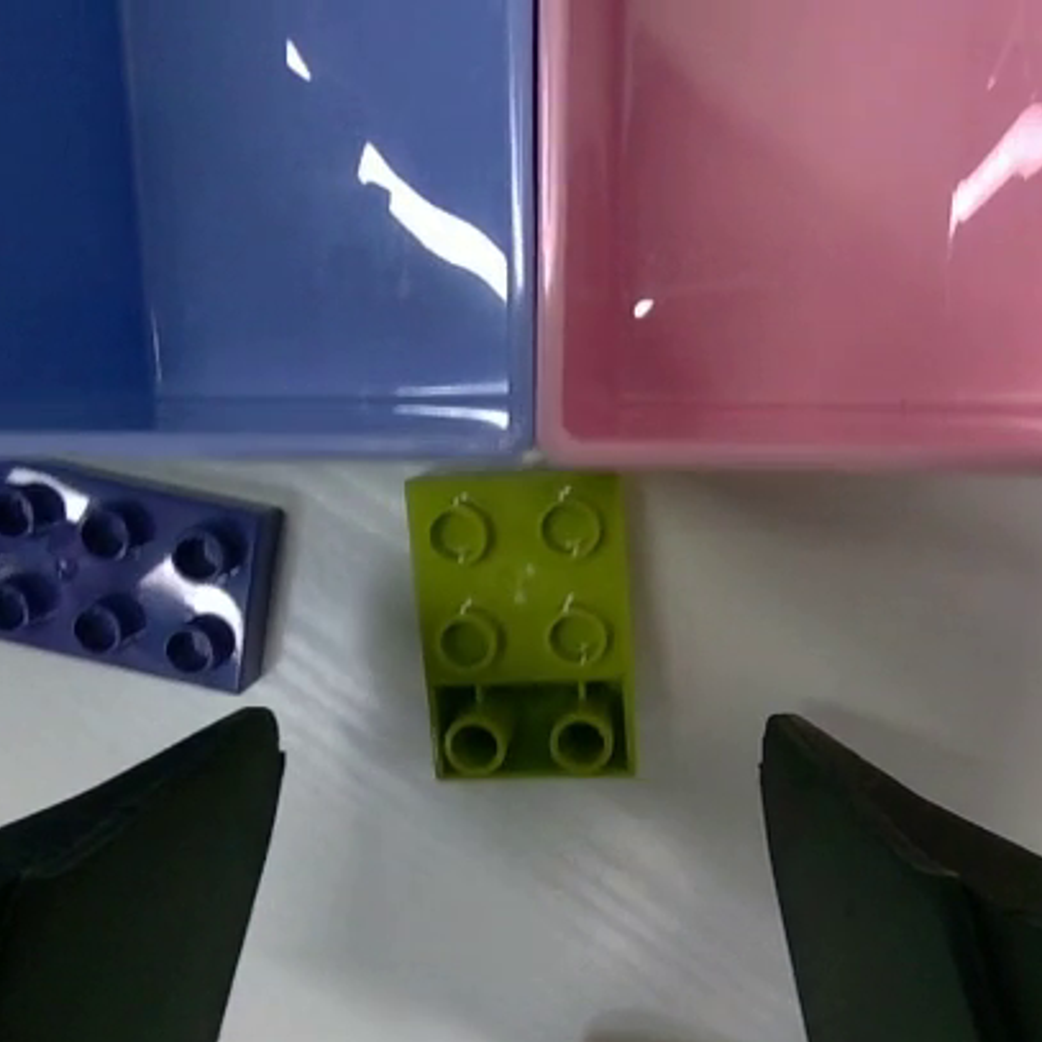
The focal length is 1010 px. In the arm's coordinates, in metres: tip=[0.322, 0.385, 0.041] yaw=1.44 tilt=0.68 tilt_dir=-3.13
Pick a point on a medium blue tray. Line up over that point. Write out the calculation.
Medium blue tray: pixel (183, 229)
Where the gripper would land: (519, 728)
Error right in the image ≈ -0.054 m
Error up in the image ≈ 0.075 m
Image right, in the arm's axes = (cos(yaw), sin(yaw)) = (cos(1.44), sin(1.44)) = (0.130, 0.991)
Image up, in the arm's axes = (-sin(yaw), cos(yaw)) = (-0.991, 0.130)
Move = error right × image right + error up × image up = -0.054 × (0.130, 0.991) + 0.075 × (-0.991, 0.130) = (-0.081, -0.044) m
Target = tip + move = (0.322, 0.385) + (-0.081, -0.044) = (0.241, 0.341) m
Distance to move = √((-0.081)² + (-0.044)²) = 0.092 m
Already lined up (within 0.02 m)? 0.092 ≥ 0.02, so no
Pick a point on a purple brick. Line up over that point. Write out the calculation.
Purple brick: pixel (39, 556)
Where the gripper would land: (519, 728)
Error right in the image ≈ -0.081 m
Error up in the image ≈ 0.023 m
Image right, in the arm's axes = (cos(yaw), sin(yaw)) = (cos(1.44), sin(1.44)) = (0.130, 0.991)
Image up, in the arm's axes = (-sin(yaw), cos(yaw)) = (-0.991, 0.130)
Move = error right × image right + error up × image up = -0.081 × (0.130, 0.991) + 0.023 × (-0.991, 0.130) = (-0.033, -0.077) m
Target = tip + move = (0.322, 0.385) + (-0.033, -0.077) = (0.289, 0.308) m
Distance to move = √((-0.033)² + (-0.077)²) = 0.084 m
Already lined up (within 0.02 m)? 0.084 ≥ 0.02, so no
